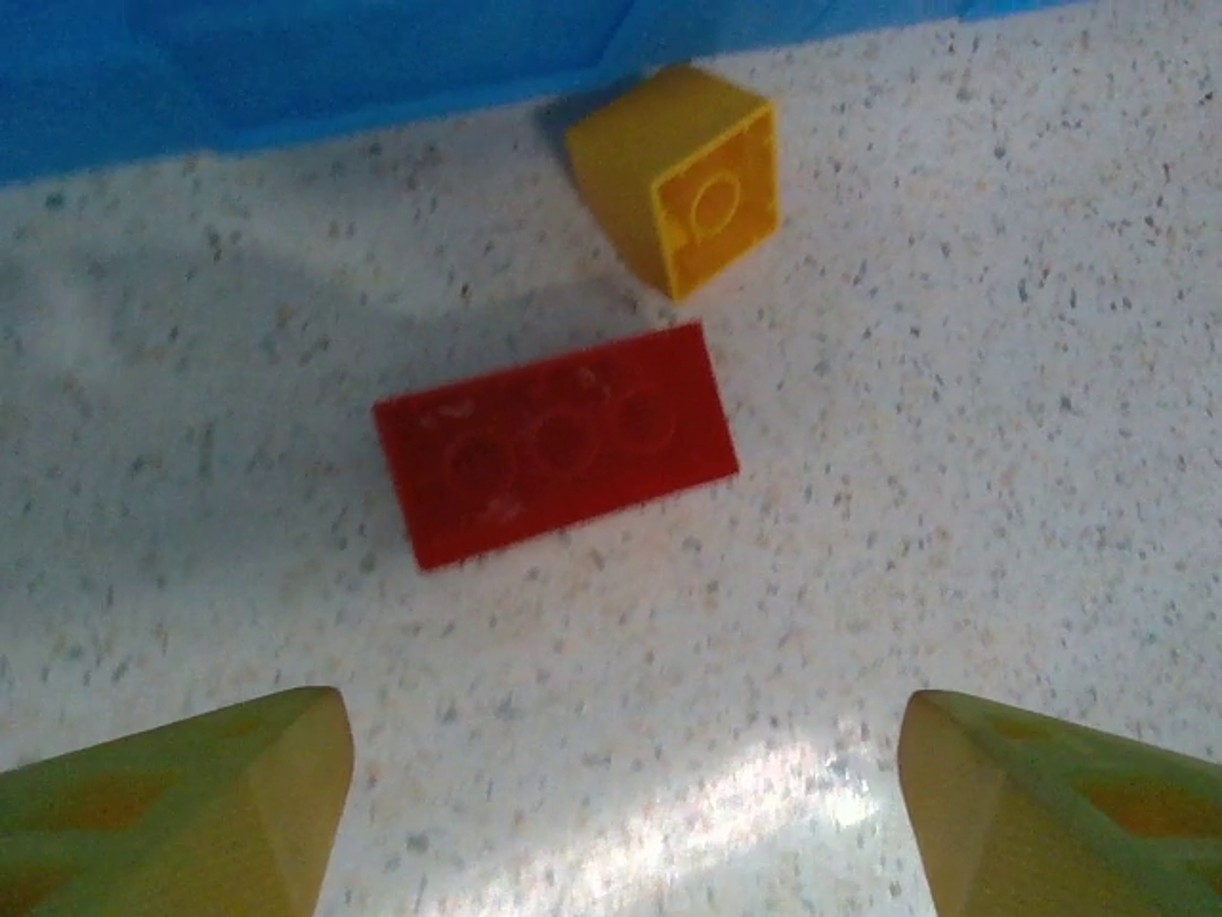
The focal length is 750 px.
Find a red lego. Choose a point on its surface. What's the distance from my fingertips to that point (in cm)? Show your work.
Where the fingertips would meet: at (620, 730), depth ≈ 9.3 cm
Red lego: at (556, 446), depth ≈ 13.9 cm
Forward = object depth - fingertip depth = 13.9 - 9.3 = 4.6 cm
Right of the fingertips ≈ -1.1 cm
Down from the fingertips ≈ -3.6 cm
Total distance = √(forward² + right² + down²) = √(4.6² + (-1.1)² + (-3.6)²) = 5.9 cm
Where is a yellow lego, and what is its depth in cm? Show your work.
Position in the image: (682, 176)
Edges: (605, 228), (774, 113)
Size in the image = √((774 - 605)² + (228 - 113)²) = 204 px
True size ≈ 4.0 cm
Distance = focal length × true size / size in the image = 750 × 4.0 / 204 = 14.7 cm
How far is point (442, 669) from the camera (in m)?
0.154
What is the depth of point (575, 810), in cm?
16.0
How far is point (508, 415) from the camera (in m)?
0.136
